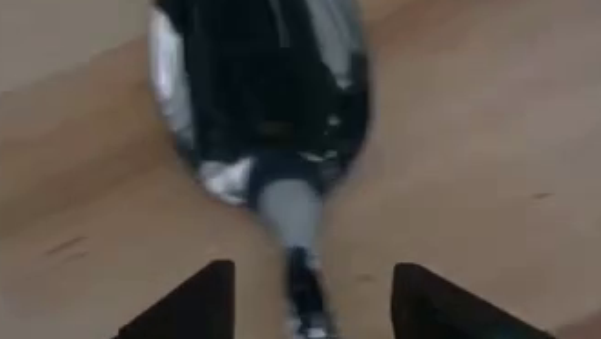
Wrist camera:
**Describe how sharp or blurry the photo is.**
Blurry and low in detail.

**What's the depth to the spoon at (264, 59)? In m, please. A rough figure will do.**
0.11

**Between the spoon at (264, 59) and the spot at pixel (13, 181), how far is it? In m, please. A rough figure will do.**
0.06

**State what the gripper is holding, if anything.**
Nothing; the jaws look open and empty.

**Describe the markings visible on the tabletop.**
The light brown surface has a few small dark streaks and a darker brown band.

